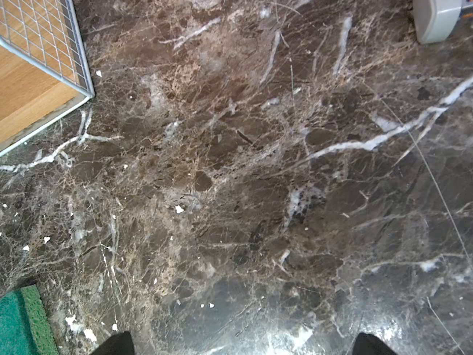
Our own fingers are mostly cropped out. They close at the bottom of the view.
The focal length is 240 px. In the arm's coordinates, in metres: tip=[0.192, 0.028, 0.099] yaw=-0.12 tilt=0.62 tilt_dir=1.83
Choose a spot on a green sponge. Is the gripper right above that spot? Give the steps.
Green sponge: pixel (8, 349)
Going straight down, the gripper lands at: (274, 292)
Error right in the image: about -0.243 m
Error up in the image: about -0.058 m
Image right, in the arm's axes = (cos(yaw), sin(yaw)) = (cos(-0.12), sin(-0.12)) = (0.993, -0.120)
Image up, in the arm's axes = (-sin(yaw), cos(yaw)) = (0.120, 0.993)
Move = error right * image right + error up * image up = -0.243 * (0.993, -0.120) + (-0.058) * (0.120, 0.993) = (-0.248, -0.028) m
Target = tip + move = (0.192, 0.028) + (-0.248, -0.028) = (-0.056, 0.000) m
Length of the move = sqrt((-0.248)^2 + (-0.028)^2) = 0.250 m
Lined up (within 0.02 m)? 0.250 >= 0.02, so no
